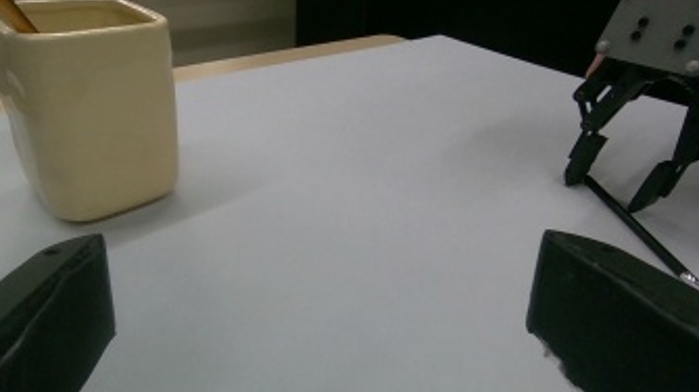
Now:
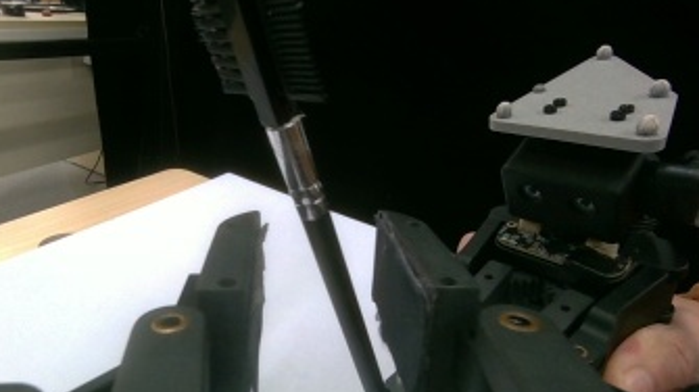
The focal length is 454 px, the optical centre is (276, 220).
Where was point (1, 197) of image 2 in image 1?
hidden
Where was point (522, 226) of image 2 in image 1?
moved
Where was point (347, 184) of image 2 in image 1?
hidden
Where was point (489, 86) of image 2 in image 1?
out of view
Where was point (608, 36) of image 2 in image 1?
out of view
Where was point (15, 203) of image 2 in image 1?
hidden
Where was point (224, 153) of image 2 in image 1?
hidden
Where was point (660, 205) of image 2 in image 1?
moved
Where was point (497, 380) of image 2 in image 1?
on the gripper
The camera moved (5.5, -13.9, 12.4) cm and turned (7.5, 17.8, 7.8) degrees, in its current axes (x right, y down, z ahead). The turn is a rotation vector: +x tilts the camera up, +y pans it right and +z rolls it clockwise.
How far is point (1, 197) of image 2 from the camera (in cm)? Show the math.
Same point in image 1: hidden, so can't triangulate
Depth ≈ 173.8 cm
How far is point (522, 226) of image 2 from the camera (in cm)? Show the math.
Same point in image 1: it moved, so can't triangulate
Depth ≈ 18.9 cm
